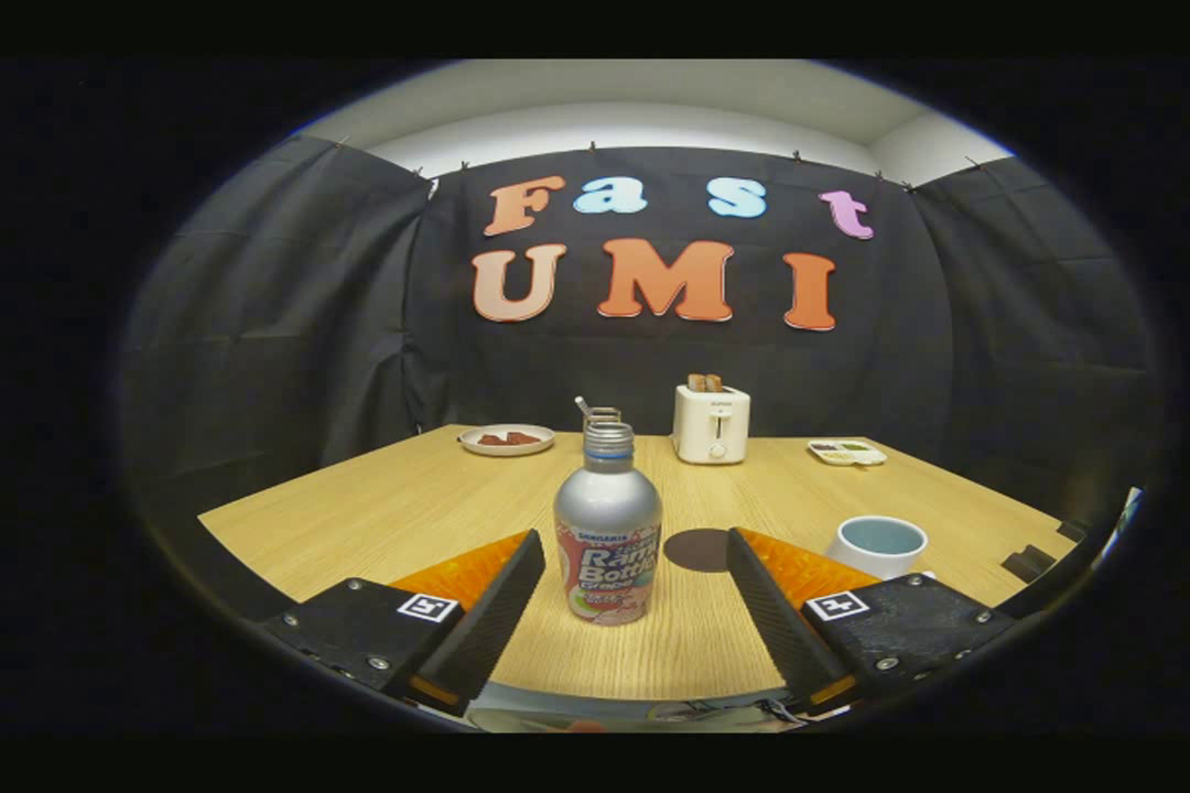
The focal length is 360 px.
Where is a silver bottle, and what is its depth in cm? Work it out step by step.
Position in the image: (607, 538)
Endpoints: (554, 509), (662, 516)
Size in the image = √((662 - 554)² + (516 - 509)²) = 108 px
True size ≈ 6.1 cm
Distance from the camera = focal length × true size / size in the image = 360 × 6.1 / 108 = 20.3 cm
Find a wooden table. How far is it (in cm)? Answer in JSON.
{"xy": [375, 511], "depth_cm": 35.1}
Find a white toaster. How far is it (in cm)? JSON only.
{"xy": [712, 422], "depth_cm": 59.3}
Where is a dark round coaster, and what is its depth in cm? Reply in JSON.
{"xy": [696, 550], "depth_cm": 32.2}
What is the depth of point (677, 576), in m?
0.276
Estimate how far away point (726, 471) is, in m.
0.558
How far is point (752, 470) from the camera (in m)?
0.562
